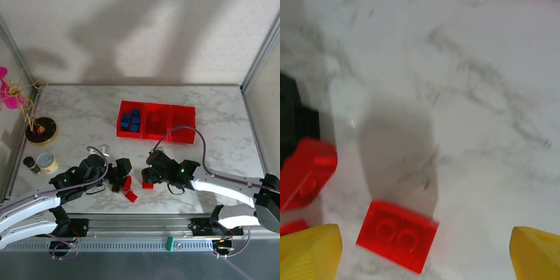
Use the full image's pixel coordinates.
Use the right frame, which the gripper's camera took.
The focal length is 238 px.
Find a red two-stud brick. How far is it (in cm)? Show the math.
Location: (397, 236)
Opposite edges: (363, 221), (430, 248)
Apparent size = √((430 − 363)² + (248 − 221)²) = 72 px
Actual size ≈ 4.9 cm
Depth = focal length × actual size ÷ apparent size = 238 × 4.9 ÷ 72 = 16.2 cm
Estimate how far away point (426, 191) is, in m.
0.177
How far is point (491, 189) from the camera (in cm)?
17.0
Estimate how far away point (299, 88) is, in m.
0.204
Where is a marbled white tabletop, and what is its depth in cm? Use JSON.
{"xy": [521, 90], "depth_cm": 17.2}
